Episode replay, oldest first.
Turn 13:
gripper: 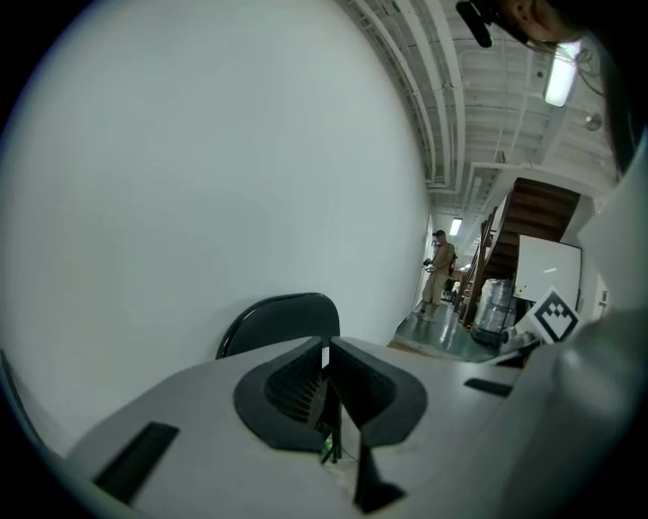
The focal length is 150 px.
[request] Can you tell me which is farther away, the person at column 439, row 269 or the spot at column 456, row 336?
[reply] Farther: the person at column 439, row 269
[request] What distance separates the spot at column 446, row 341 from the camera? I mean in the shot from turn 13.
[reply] Somewhere near 173.3 cm.
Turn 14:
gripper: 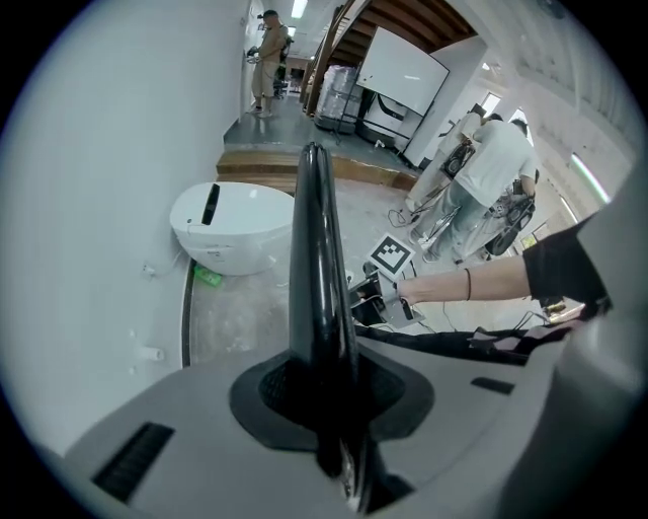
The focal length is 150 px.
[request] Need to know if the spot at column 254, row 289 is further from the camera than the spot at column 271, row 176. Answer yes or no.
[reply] No
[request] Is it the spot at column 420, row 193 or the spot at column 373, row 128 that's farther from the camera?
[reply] That would be the spot at column 373, row 128.
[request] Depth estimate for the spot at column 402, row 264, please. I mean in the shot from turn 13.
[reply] Close to 136.4 cm.
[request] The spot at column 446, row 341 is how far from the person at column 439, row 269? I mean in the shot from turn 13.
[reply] Estimated: 152.0 cm.
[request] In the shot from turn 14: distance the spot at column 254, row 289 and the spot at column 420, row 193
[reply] Straight line: 219.9 cm.
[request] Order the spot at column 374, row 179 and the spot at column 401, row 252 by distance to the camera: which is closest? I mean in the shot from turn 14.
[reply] The spot at column 401, row 252 is closest.
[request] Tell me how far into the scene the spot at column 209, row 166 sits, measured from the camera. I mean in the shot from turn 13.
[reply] Depth: 19.7 cm.
